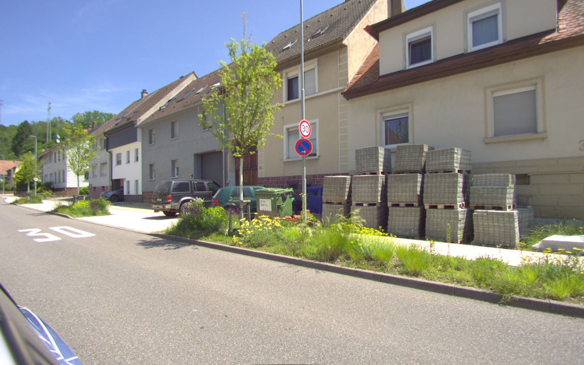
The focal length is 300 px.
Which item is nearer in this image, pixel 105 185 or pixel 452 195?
pixel 452 195

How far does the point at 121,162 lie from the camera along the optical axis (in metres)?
29.2

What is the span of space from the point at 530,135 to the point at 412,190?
13.3 feet

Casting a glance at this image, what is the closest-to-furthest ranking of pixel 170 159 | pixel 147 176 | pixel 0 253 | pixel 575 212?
pixel 0 253
pixel 575 212
pixel 170 159
pixel 147 176

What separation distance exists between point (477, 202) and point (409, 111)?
159 inches

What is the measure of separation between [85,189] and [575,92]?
47488 millimetres

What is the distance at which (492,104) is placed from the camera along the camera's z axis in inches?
377

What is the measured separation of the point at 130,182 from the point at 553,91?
95.8 ft

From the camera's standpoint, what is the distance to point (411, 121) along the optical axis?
11111 mm

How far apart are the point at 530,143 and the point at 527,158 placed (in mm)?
432

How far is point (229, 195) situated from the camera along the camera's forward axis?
40.0 ft

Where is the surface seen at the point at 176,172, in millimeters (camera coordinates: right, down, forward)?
(-8372, -623, 22950)

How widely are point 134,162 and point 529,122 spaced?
2780 cm

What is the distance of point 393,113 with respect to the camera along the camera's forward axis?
11.8m

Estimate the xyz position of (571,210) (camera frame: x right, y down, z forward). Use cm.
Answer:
(771, 78, 822)

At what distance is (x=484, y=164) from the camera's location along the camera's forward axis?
31.4ft

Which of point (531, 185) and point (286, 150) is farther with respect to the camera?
point (286, 150)

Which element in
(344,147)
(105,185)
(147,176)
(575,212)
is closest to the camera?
(575,212)

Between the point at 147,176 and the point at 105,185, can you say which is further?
the point at 105,185

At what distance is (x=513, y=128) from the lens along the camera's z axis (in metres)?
9.28

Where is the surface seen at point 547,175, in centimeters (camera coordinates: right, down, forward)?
(735, -18, 858)

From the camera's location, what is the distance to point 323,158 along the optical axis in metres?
13.7

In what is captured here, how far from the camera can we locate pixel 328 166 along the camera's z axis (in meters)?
13.5
